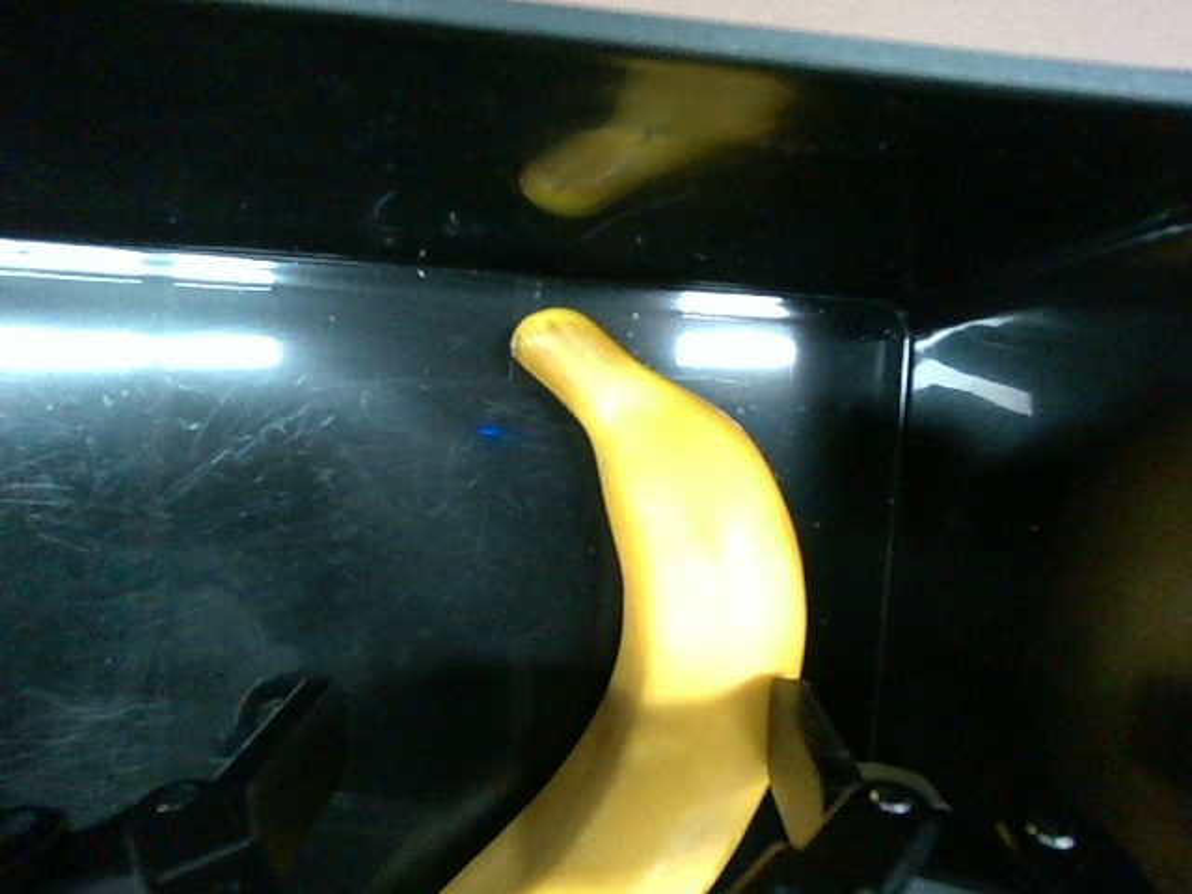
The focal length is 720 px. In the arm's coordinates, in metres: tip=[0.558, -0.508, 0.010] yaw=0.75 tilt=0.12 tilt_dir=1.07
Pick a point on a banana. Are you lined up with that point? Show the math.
Banana: at (682, 712)
Where the gripper would land: (553, 705)
Offset right in the image ≈ 0.026 m
Offset up in the image ≈ 0.009 m
Image right, in the arm's axes = (cos(yaw), sin(yaw)) = (cos(0.75), sin(0.75)) = (0.732, 0.682)
Image up, in the arm's axes = (-sin(yaw), cos(yaw)) = (-0.682, 0.732)
Move = offset right · image right + offset up · image up = 0.026 · (0.732, 0.682) + 0.009 · (-0.682, 0.732) = (0.013, 0.024) m
Goal = tip + move = (0.558, -0.508) + (0.013, 0.024) = (0.571, -0.484) m
Length of the move = √(0.013² + 0.024²) = 0.027 m
Lined up (within 0.02 m)? 0.027 ≥ 0.02, so no
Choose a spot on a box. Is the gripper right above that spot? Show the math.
Box: at (224, 485)
Where the gripper would land: (553, 705)
Offset right in the image ≈ -0.074 m
Offset up in the image ≈ 0.057 m
Image right, in the arm's axes = (cos(yaw), sin(yaw)) = (cos(0.75), sin(0.75)) = (0.732, 0.682)
Image up, in the arm's axes = (-sin(yaw), cos(yaw)) = (-0.682, 0.732)
Move = offset right · image right + offset up · image up = -0.074 · (0.732, 0.682) + 0.057 · (-0.682, 0.732) = (-0.093, -0.009) m
Goal = tip + move = (0.558, -0.508) + (-0.093, -0.009) = (0.465, -0.517) m
Length of the move = √((-0.093)² + (-0.009)²) = 0.093 m
Lined up (within 0.02 m)? 0.093 ≥ 0.02, so no
